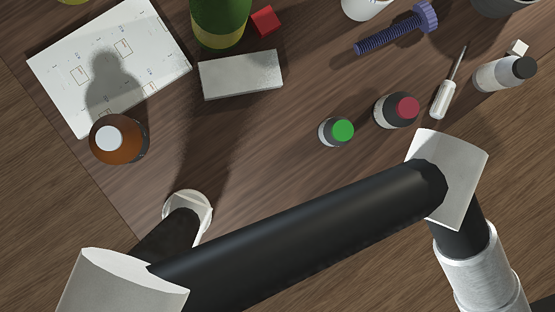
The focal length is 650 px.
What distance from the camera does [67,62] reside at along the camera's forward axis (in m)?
0.913

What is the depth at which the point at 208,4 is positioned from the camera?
734mm

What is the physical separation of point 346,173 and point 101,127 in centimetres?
37.7

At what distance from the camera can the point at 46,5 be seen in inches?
36.65

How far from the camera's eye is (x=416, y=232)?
1.646m

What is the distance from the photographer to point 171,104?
37.45 inches

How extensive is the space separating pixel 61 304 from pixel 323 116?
72.0 cm

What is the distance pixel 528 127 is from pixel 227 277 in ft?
4.997

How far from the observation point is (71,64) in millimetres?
914

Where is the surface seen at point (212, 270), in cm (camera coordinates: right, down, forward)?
(-3.2, 5.6, 31.8)

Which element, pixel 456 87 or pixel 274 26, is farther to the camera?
pixel 456 87

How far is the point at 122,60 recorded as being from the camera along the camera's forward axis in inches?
36.27

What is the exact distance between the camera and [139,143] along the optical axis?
81.9cm

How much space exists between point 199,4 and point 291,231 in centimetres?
46.0

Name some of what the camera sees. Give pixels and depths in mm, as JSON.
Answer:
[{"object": "screwdriver", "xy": [445, 94], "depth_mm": 974}, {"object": "bottle", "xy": [118, 140], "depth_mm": 764}, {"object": "block", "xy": [264, 21], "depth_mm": 932}]

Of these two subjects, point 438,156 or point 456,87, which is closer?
point 438,156

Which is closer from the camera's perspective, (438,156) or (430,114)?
(438,156)

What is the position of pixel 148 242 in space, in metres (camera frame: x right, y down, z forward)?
(-0.091, 0.061, 0.457)
